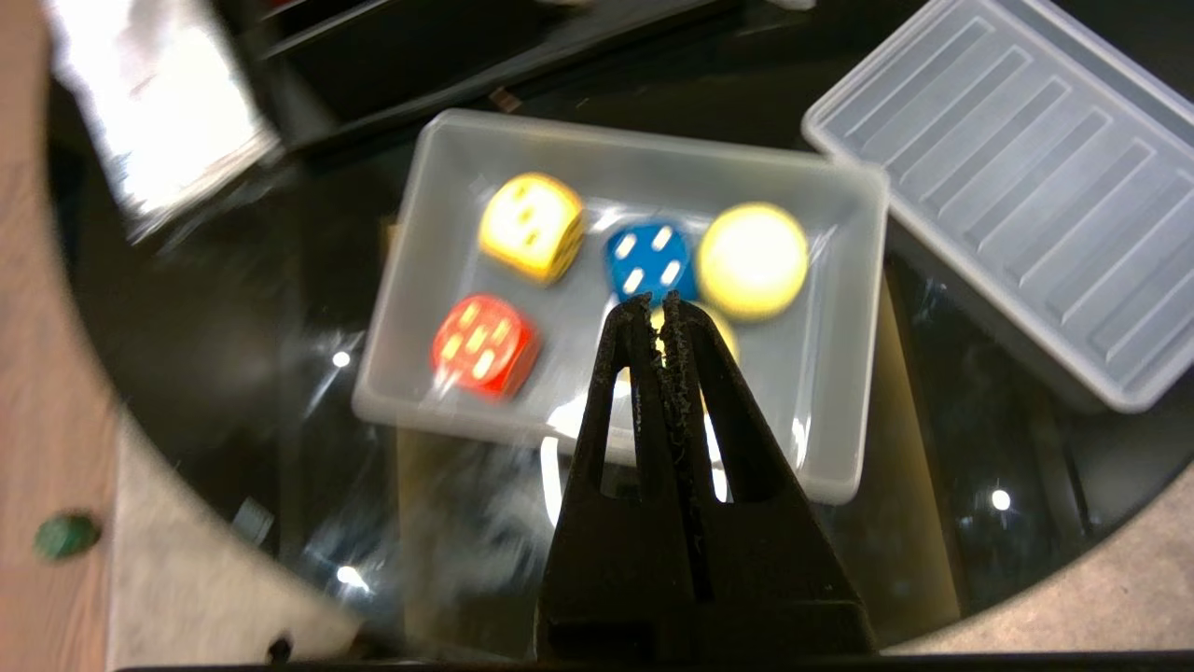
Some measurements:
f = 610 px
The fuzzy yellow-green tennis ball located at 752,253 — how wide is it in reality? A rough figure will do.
6 cm.

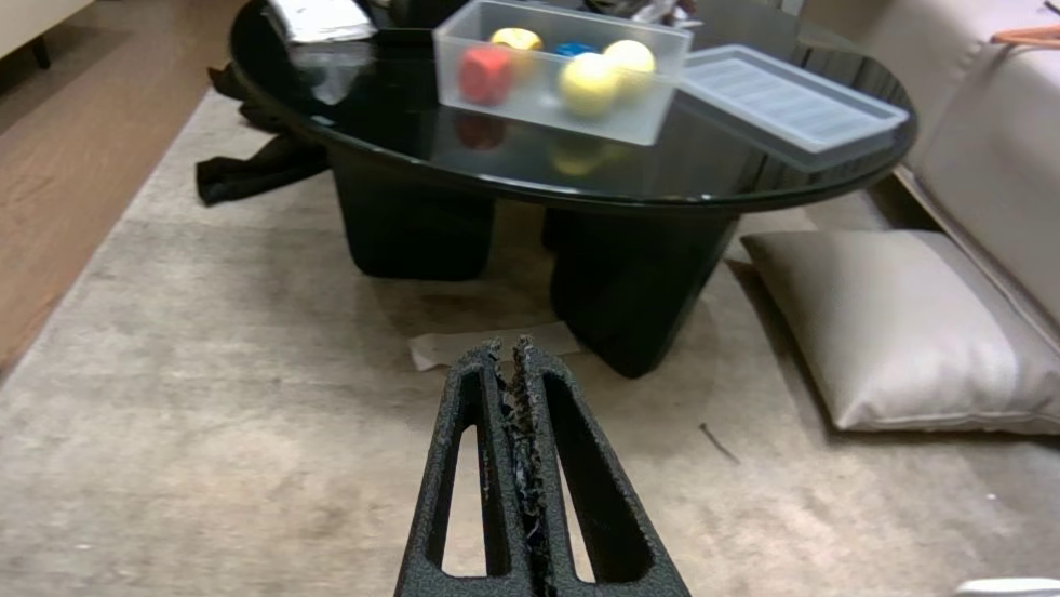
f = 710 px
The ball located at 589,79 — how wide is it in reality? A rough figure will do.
6 cm.

